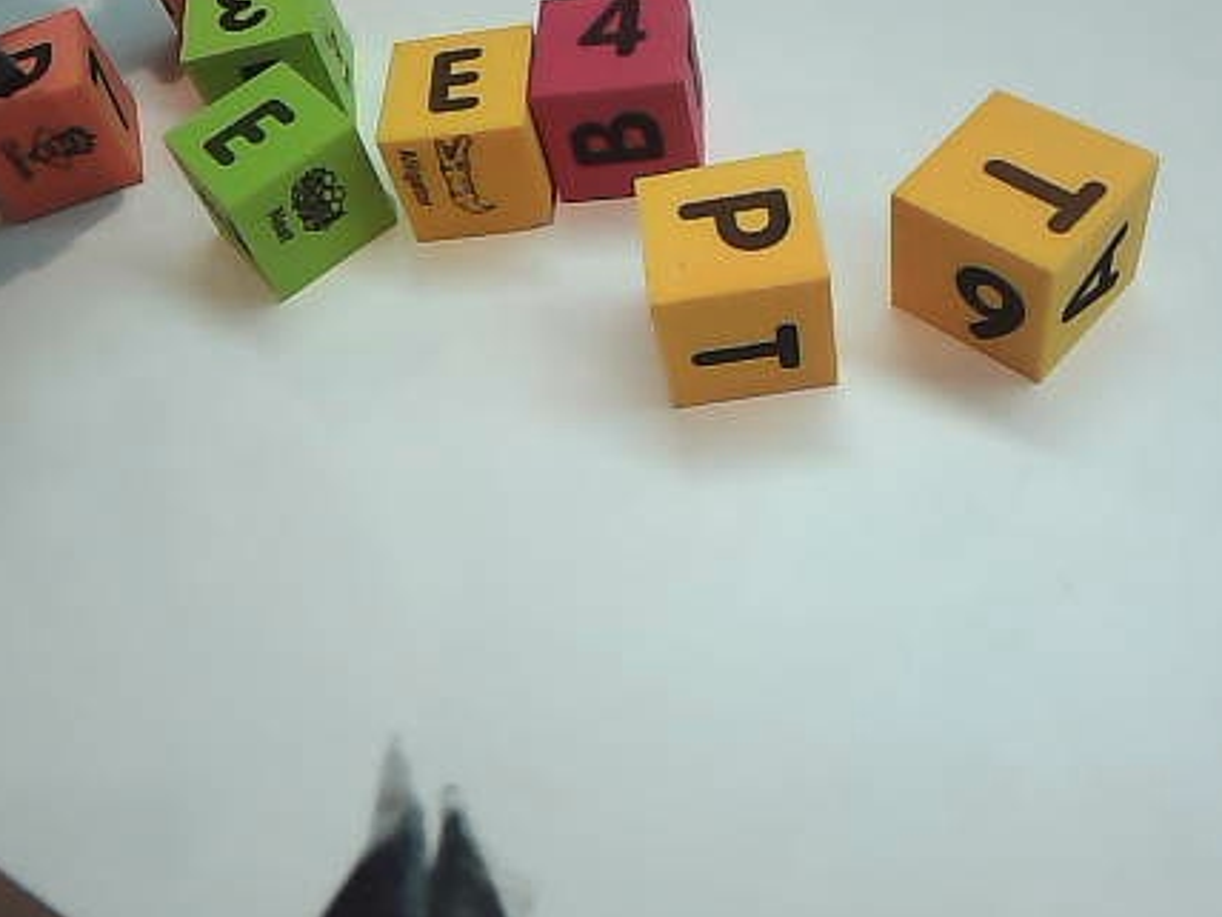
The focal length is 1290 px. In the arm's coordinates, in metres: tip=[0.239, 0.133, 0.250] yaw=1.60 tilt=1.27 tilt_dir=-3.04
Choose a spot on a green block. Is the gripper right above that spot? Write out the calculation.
Green block: pixel (275, 158)
Spot straight below the gripper: below the picture
Gap right in the picture ≈ -0.127 m
Gap up in the picture ≈ 0.286 m
Picture right, in the arm's axes = (cos(yaw), sin(yaw)) = (cos(1.60), sin(1.60)) = (-0.029, 1.000)
Picture up, in the arm's axes = (-sin(yaw), cos(yaw)) = (-1.000, -0.029)
Move = gap right · picture right + gap up · picture up = -0.127 · (-0.029, 1.000) + 0.286 · (-1.000, -0.029) = (-0.282, -0.135) m
Goal = tip + move = (0.239, 0.133) + (-0.282, -0.135) = (-0.043, -0.002) m
Distance to move = √((-0.282)² + (-0.135)²) = 0.313 m
Lined up (within 0.02 m)? 0.313 ≥ 0.02, so no
